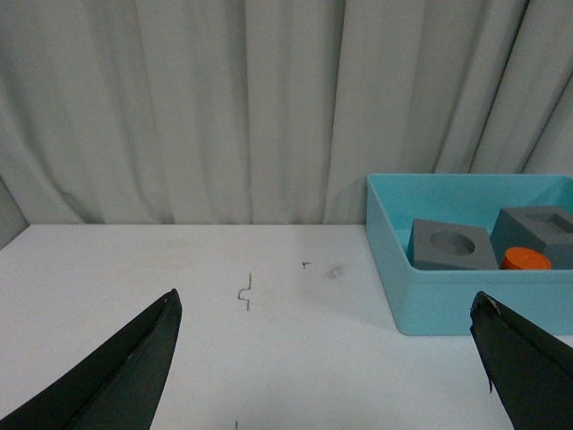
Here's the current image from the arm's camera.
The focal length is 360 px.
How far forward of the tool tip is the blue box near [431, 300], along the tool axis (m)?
I'd say 0.205 m.
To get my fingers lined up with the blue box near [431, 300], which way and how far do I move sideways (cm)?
14.5 cm right.
